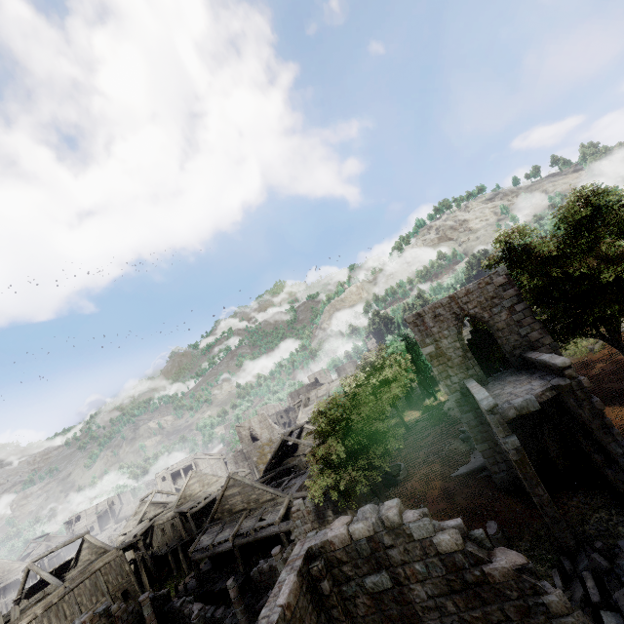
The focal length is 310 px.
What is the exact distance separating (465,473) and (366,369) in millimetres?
12627

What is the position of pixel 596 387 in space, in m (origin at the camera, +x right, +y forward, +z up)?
(18.69, 20.52, -4.97)

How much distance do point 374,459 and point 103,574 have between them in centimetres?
3146

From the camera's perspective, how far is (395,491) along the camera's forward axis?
20.1 meters

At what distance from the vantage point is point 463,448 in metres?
22.2

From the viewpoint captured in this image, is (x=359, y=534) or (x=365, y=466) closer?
(x=359, y=534)

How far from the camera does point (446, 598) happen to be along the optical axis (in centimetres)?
768

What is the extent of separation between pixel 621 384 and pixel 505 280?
10.7 m

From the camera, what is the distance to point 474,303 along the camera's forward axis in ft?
57.7

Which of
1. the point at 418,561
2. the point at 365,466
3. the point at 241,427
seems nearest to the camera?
the point at 418,561

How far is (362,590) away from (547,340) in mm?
14745

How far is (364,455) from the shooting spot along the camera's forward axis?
1764 cm

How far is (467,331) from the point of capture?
4228 centimetres

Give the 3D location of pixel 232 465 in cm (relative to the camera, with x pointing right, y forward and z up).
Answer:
(-1525, 5988, -2947)

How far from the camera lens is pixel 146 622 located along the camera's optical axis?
19.2 m

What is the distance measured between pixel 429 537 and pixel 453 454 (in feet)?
50.6

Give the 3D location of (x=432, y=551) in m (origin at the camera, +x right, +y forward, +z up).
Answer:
(3.02, 7.83, -6.01)

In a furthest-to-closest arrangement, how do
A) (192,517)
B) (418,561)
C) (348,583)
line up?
(192,517) → (348,583) → (418,561)

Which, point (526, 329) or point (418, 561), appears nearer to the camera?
point (418, 561)

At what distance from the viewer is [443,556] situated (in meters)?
7.75

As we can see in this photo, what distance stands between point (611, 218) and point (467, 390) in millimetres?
11472

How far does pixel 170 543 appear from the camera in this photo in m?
37.4

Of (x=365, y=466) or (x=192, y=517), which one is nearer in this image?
(x=365, y=466)
